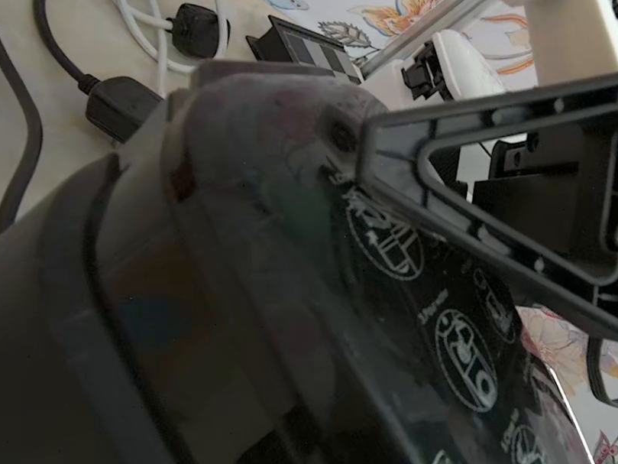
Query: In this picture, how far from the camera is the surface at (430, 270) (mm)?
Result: The depth is 116 mm.
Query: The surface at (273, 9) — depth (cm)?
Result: Its depth is about 70.8 cm.
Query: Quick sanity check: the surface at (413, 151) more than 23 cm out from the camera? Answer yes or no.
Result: No.
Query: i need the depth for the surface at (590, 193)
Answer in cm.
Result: About 11.2 cm from the camera.
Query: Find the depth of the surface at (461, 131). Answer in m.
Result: It's about 0.107 m away.
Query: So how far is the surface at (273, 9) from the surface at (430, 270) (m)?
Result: Roughly 0.655 m in a straight line.
